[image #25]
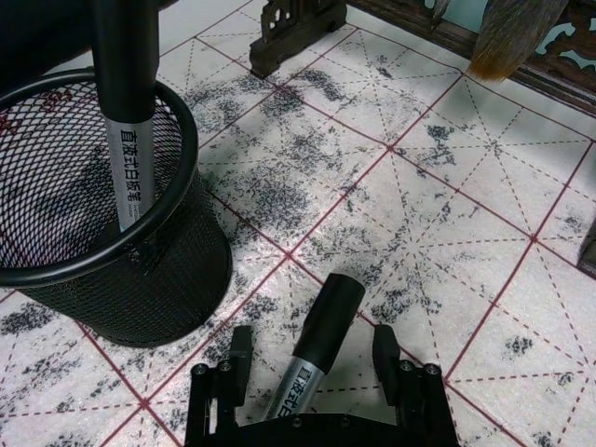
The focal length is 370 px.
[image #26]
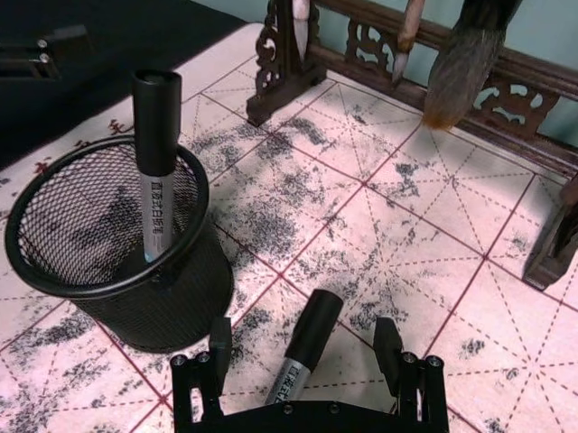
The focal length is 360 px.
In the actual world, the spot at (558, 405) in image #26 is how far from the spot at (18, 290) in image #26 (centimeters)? 32.9 centimetres.
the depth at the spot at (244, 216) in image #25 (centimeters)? 21.4 centimetres.
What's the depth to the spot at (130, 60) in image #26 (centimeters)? 38.8 centimetres.
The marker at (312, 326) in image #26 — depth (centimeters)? 20.0 centimetres.
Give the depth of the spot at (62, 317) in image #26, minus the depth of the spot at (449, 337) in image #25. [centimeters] 4.4 centimetres.
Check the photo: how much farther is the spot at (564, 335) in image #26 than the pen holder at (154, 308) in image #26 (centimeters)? 4.4 centimetres.
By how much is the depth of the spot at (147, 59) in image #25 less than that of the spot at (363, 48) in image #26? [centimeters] 14.1 centimetres.
